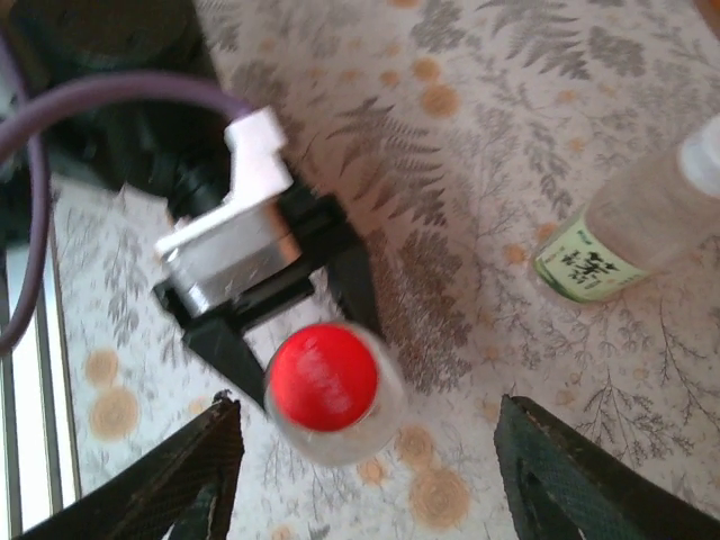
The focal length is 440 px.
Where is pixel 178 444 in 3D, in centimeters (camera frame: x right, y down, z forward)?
(-3.0, 2.8, 7.1)

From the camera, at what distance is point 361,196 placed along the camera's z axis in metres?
0.41

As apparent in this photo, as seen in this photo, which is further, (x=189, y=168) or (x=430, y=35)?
(x=430, y=35)

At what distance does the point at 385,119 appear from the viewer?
0.43 metres

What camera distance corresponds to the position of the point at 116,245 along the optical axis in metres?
0.39

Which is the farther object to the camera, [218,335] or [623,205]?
[623,205]

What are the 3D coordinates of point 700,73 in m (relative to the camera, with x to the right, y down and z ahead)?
(0.357, -0.211, 0.457)

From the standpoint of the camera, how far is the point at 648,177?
0.23m

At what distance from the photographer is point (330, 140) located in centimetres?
42.8

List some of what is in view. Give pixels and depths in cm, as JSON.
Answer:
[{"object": "red cap", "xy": [323, 376], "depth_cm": 11.9}]

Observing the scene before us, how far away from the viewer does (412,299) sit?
381 millimetres

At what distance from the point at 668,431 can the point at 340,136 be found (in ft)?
1.26

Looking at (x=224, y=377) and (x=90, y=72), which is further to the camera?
(x=224, y=377)

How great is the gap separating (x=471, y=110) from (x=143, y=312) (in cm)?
36.4

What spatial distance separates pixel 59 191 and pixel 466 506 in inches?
17.78

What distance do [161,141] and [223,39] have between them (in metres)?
0.32

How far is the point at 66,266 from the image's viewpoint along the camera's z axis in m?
0.39

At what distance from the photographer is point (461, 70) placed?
455 millimetres
